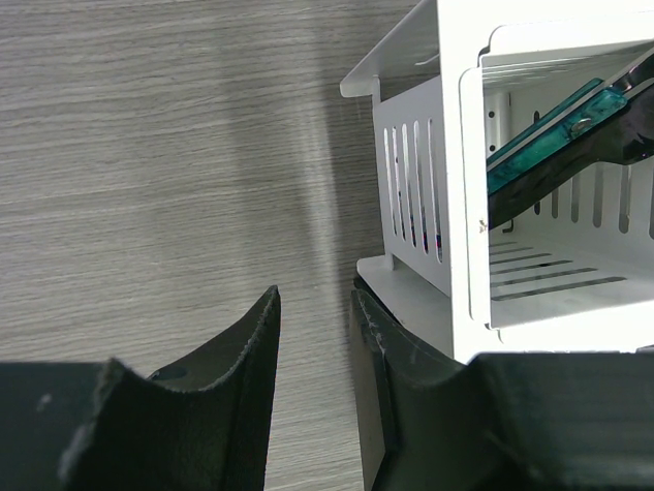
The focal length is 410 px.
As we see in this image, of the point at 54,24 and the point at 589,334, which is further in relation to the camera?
the point at 54,24

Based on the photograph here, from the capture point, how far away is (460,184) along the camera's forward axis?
10.6cm

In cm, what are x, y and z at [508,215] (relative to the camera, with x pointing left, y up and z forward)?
(-7.4, 1.2, 16.5)

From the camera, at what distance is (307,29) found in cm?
21.2

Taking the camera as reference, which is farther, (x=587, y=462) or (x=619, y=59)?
(x=619, y=59)

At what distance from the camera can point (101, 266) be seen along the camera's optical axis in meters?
0.220

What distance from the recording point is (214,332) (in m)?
0.236

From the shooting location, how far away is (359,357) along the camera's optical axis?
0.112 meters

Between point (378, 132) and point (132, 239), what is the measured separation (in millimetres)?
142

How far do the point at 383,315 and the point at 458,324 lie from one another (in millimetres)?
21

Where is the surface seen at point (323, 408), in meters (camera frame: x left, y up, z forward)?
(0.002, -0.104, 0.256)

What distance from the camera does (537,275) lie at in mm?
156

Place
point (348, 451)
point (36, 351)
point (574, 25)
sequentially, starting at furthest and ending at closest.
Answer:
point (348, 451)
point (36, 351)
point (574, 25)

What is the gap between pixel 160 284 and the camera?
22.6 cm

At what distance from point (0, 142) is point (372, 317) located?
0.209 m

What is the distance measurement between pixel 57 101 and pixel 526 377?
241 mm

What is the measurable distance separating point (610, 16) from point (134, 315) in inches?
9.45

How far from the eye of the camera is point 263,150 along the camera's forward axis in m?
0.221

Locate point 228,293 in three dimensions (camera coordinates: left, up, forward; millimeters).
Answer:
(56, -27, 233)

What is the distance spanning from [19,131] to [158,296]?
0.352ft

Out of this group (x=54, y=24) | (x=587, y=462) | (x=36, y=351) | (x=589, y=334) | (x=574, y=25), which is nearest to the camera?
(x=587, y=462)

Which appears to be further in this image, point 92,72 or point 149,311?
point 149,311

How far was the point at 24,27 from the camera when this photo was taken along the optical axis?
19.3 centimetres
